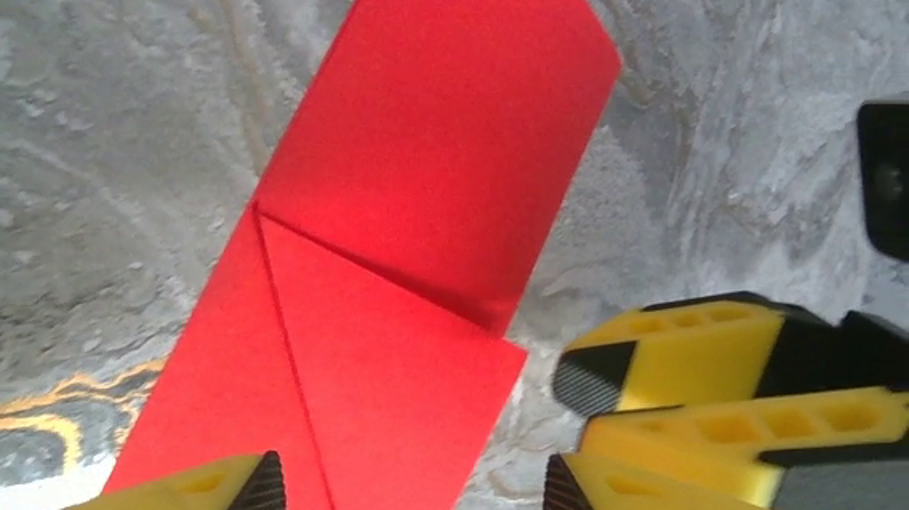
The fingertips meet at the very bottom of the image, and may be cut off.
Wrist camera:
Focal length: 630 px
Determine how far the end effector tips are from the red paper at (341,346).
=> 6 centimeters
